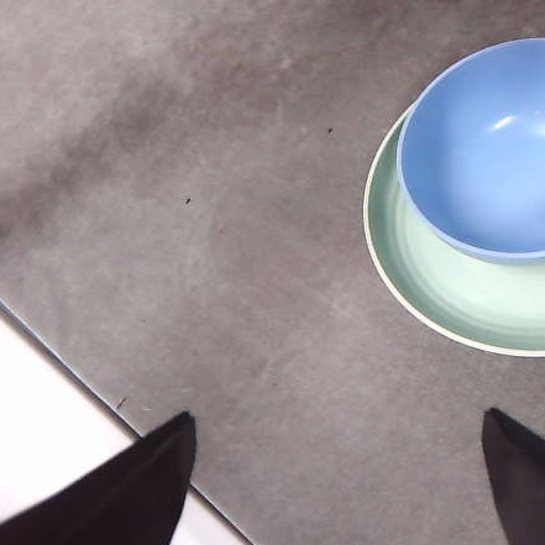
Of the two sideways gaps around the bowl at x=529, y=145, is the gap to the left border the larger one?
A. no
B. yes
B
If this image were split down the middle into two tiles, which tile would lack the part of the bowl at x=529, y=145, left or right?
A. left
B. right
A
